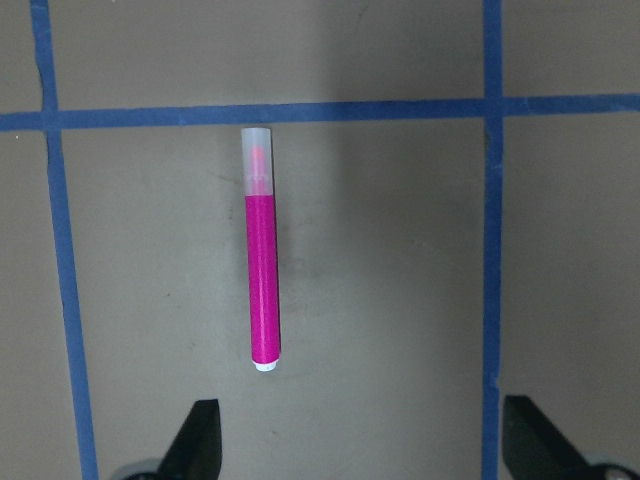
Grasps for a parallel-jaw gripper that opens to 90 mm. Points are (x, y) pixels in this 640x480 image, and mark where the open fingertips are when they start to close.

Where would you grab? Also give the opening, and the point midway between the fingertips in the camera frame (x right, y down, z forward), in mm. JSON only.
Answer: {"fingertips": [[230, 253], [295, 251]], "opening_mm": 36, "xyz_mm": [-33, 6, 259]}

